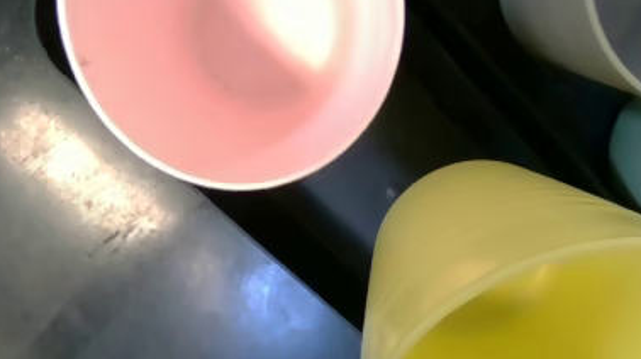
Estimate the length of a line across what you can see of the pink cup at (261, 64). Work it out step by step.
Physical span: about 7.1 cm
Endpoints: (72, 64), (395, 64)
Apparent span = 395 - 72 = 323 px
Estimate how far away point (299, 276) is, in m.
0.233
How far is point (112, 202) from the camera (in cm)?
21.8
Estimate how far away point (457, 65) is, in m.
0.213
